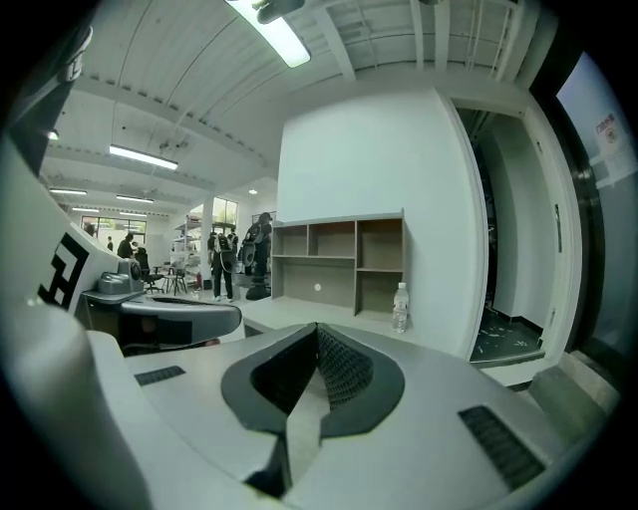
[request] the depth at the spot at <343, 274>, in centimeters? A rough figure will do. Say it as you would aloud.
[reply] ninety-five centimetres
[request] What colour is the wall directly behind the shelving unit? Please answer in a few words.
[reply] White.
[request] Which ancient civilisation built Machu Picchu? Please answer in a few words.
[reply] The Inca civilisation.
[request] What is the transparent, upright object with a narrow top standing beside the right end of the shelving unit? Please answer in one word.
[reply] Bottle
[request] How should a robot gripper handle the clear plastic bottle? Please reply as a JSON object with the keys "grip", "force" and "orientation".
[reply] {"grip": "around the middle of the body", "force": "gentle, to avoid crushing the plastic", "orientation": "keep upright"}
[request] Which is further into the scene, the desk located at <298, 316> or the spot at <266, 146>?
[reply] the spot at <266, 146>
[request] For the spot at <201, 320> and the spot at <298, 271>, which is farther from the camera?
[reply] the spot at <298, 271>
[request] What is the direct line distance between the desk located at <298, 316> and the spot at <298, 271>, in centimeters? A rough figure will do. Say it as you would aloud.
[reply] thirty-eight centimetres
